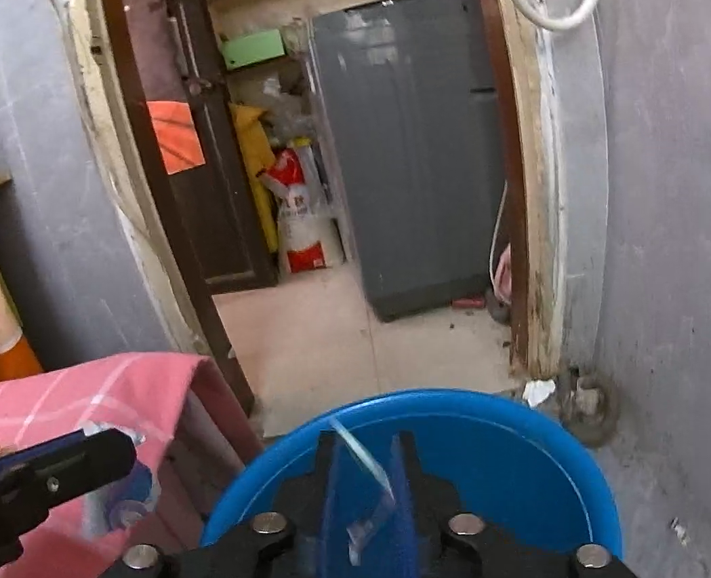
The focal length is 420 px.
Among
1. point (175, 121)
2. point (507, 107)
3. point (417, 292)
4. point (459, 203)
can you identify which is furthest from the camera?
point (175, 121)

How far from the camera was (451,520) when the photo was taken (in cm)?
7.3

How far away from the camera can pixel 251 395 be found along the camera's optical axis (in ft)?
3.29

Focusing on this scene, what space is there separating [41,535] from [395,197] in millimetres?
990

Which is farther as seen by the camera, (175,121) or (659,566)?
(175,121)

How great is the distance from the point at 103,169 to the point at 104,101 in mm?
120

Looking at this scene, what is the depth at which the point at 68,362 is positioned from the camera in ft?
2.43

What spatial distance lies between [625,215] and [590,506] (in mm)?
582

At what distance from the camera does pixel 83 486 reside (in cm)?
10.8

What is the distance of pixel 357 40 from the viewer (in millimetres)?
850

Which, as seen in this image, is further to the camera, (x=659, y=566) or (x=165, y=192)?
(x=165, y=192)

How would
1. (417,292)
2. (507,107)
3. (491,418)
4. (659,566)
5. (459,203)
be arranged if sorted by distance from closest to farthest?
(491,418)
(659,566)
(507,107)
(459,203)
(417,292)

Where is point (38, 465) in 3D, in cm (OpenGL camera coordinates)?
(-10.3, -5.3, -9.6)

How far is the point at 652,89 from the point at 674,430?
0.53 metres

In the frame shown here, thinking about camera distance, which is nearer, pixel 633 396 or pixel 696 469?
pixel 696 469

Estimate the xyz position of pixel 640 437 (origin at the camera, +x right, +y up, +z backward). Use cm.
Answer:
(54.1, -26.5, -61.4)

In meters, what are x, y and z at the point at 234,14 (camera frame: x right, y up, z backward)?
(-0.540, 1.255, -1.532)

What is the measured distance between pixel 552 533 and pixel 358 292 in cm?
119.0

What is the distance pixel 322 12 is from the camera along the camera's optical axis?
1578 mm

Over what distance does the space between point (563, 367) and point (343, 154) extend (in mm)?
702

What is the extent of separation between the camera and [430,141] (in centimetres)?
97.4

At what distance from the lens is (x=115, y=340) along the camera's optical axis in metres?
0.73

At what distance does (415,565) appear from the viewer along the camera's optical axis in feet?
0.21
